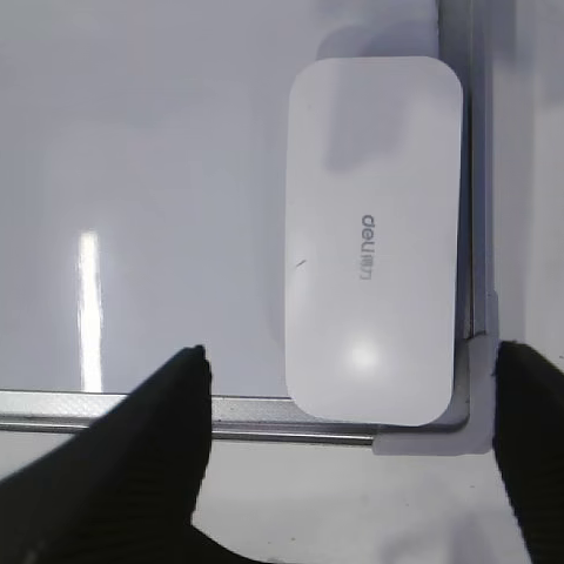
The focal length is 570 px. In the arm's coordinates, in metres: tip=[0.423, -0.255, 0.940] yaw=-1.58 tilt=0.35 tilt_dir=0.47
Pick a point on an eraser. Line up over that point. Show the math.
Eraser: at (373, 242)
Where the gripper would land: (384, 305)
Offset right in the picture ~ -0.004 m
Offset up in the picture ~ 0.022 m
Picture right, in the arm's axes = (cos(yaw), sin(yaw)) = (cos(-1.58), sin(-1.58)) = (-0.009, -1.000)
Picture up, in the arm's axes = (-sin(yaw), cos(yaw)) = (1.000, -0.009)
Move = offset right * picture right + offset up * picture up = -0.004 * (-0.009, -1.000) + 0.022 * (1.000, -0.009) = (0.022, 0.004) m
New position = tip + move = (0.423, -0.255) + (0.022, 0.004) = (0.445, -0.251) m
Length of the move = sqrt(0.022**2 + 0.004**2) = 0.022 m
Lined up already (within 0.02 m)? 0.022 >= 0.02, so no
